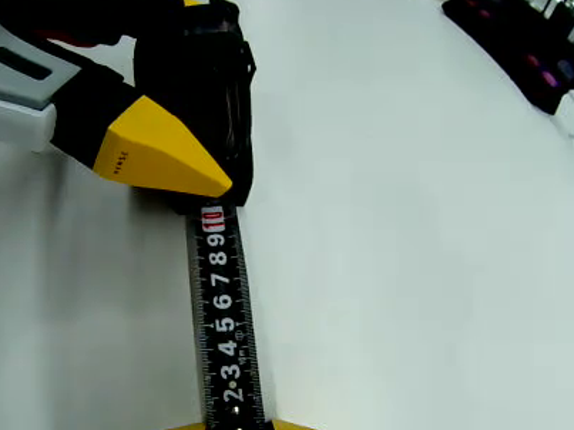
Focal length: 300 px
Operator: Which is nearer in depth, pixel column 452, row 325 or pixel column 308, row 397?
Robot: Pixel column 308, row 397 is nearer the lens.
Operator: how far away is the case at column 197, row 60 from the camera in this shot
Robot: It's 3.9 inches away.
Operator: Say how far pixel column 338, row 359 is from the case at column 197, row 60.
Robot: Around 5.5 inches.
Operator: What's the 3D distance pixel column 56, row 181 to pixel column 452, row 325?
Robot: They're about 9.9 inches apart.
